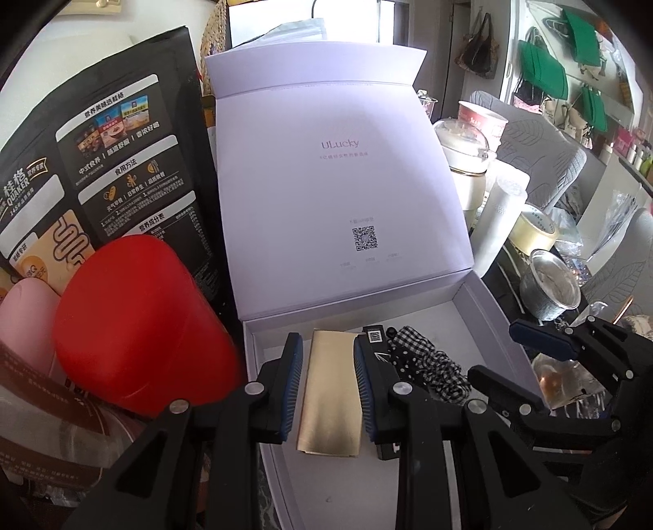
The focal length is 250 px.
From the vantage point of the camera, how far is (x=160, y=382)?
0.10 meters

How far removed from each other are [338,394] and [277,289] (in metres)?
0.09

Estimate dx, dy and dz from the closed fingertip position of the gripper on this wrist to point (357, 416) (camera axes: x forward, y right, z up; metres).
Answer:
(0.026, 0.023, -0.064)

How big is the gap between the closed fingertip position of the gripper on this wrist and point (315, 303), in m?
0.07

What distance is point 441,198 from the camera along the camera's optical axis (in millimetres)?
214

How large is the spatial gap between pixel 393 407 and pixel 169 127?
207mm

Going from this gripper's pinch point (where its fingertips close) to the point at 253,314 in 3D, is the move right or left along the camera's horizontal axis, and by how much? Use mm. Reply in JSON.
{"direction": "left", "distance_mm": 55}

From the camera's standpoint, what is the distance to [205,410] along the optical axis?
2.74 inches

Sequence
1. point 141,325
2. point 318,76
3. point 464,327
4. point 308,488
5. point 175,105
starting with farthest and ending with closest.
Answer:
1. point 464,327
2. point 318,76
3. point 308,488
4. point 175,105
5. point 141,325

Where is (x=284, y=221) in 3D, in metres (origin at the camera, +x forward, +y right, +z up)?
(0.193, -0.032, 0.043)

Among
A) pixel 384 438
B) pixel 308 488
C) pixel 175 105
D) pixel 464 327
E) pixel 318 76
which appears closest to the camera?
pixel 384 438

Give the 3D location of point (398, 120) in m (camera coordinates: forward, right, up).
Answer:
(0.213, 0.076, 0.159)

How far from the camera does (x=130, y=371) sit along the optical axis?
8.1cm

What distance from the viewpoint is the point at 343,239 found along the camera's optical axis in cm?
19.9

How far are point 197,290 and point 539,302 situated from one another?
346 millimetres

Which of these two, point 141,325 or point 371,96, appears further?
point 371,96

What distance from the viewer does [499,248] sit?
24.4 cm

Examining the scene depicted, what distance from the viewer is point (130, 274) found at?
0.321 feet

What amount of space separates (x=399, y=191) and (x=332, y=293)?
0.356ft

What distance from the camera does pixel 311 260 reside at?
0.20 meters

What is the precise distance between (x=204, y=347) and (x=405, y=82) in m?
0.33

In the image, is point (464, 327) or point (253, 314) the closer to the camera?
point (253, 314)

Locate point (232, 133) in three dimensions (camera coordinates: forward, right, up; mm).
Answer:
(191, -85, 131)

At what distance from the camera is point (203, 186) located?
177 millimetres

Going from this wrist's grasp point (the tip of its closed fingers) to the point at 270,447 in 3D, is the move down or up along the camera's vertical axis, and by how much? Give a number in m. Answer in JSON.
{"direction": "down", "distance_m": 0.086}

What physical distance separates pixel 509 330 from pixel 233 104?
0.31 m

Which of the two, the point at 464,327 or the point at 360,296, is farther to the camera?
the point at 464,327
